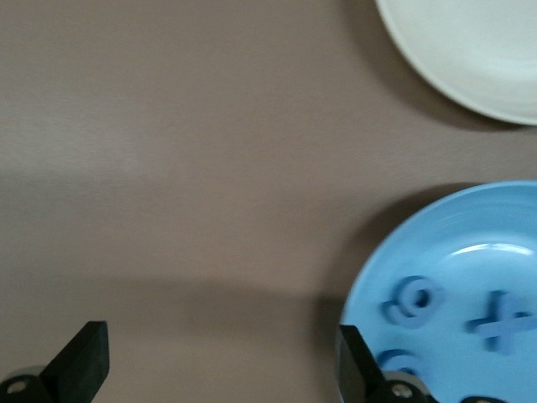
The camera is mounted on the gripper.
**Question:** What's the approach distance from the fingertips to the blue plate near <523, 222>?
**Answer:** 6.7 centimetres

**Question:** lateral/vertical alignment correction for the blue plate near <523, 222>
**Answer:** 17.4 centimetres to the right / 4.1 centimetres up

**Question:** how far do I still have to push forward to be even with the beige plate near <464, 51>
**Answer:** 8.0 centimetres

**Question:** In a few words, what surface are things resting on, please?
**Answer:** A plain beige-brown tabletop.

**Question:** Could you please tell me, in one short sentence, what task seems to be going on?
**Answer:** The robot seems to be picking up or placing small blue pieces on a plate.

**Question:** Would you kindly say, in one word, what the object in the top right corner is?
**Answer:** Plate

